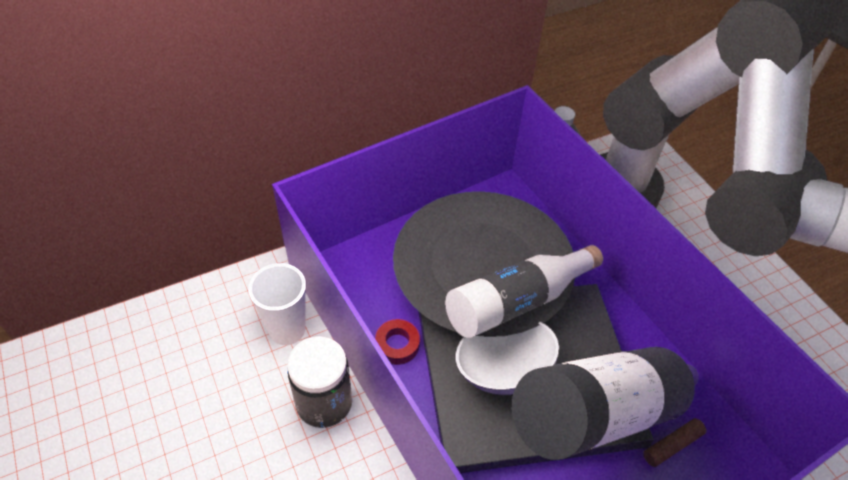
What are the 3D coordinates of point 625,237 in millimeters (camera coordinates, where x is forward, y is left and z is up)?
(950, -274, 3)

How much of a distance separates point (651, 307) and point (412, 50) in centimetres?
68.2

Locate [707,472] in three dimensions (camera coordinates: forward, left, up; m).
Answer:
(0.842, -0.341, -0.280)

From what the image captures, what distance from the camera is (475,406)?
0.858m

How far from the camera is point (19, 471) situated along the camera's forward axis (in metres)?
0.819

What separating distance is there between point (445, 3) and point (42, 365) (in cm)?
89.2

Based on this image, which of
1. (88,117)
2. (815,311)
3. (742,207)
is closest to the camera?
(742,207)

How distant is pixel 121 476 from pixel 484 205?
58.3 cm

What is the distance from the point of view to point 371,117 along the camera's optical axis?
1422mm

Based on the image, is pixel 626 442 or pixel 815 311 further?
pixel 815 311

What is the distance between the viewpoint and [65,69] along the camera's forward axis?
105.9cm

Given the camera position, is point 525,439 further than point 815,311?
No

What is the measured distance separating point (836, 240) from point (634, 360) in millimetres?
265

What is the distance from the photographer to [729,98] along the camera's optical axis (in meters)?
2.322

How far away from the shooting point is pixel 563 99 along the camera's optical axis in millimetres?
2292

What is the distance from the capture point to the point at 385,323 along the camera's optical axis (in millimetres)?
934

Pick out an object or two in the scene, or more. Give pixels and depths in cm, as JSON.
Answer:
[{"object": "bottle", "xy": [600, 399], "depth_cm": 67.1}]

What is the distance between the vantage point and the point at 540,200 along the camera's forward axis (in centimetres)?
110.5
